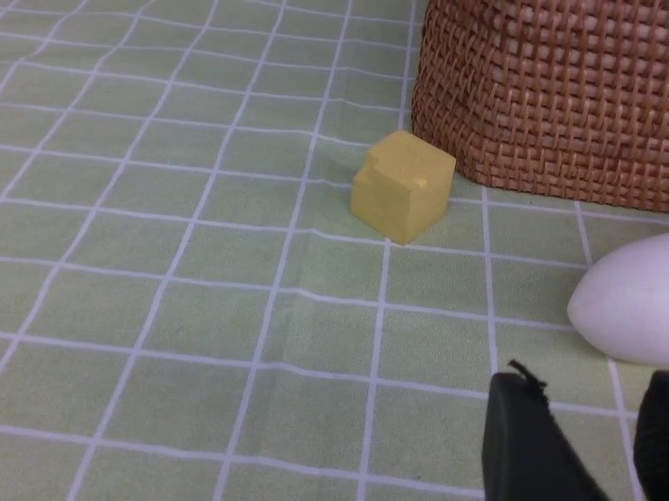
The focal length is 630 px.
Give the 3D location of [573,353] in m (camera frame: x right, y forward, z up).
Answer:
(0.098, 0.258, -0.042)

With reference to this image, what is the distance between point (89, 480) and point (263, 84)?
0.261 metres

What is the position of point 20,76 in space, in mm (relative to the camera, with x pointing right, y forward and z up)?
(-191, 390, 106)

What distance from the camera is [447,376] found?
0.246m

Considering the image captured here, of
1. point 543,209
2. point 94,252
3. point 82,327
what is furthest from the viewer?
point 543,209

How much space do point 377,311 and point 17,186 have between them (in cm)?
19.1

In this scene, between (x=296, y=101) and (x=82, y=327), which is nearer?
(x=82, y=327)

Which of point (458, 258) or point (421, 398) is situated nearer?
point (421, 398)

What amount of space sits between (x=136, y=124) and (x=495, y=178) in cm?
20.1

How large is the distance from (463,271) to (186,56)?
0.244 m

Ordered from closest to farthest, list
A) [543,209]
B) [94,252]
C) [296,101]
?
[94,252]
[543,209]
[296,101]

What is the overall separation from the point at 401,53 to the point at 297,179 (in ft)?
0.517

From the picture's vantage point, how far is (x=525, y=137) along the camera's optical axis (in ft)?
1.001

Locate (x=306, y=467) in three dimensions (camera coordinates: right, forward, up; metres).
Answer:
(-0.009, 0.217, -0.075)

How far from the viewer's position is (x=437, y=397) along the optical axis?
239 mm

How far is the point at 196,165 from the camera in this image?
0.335 meters

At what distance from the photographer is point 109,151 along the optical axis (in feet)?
1.114

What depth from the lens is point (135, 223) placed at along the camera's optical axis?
0.301 metres

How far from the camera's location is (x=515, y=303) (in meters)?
0.275

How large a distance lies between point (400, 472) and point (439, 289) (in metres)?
0.090

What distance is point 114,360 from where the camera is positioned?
24.4cm

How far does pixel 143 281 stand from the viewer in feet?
0.901

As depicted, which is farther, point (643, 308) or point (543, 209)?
point (543, 209)
